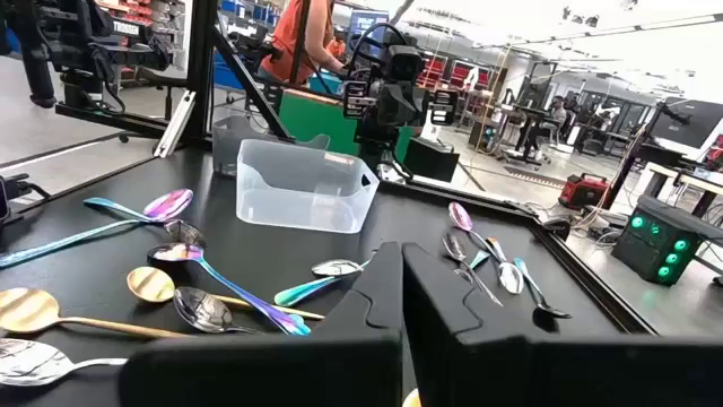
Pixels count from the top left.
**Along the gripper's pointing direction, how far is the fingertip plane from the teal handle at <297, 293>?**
21cm more.

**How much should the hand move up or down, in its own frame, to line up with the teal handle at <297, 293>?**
Jog 15cm down.

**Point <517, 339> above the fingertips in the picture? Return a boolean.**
False.

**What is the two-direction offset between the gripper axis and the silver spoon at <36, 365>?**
Move the gripper 21cm left and 12cm down.

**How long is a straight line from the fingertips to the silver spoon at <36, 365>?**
The gap is 25cm.

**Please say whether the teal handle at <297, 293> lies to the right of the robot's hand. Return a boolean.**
false

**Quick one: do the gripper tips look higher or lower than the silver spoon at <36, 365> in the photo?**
The gripper tips are higher in the photo.

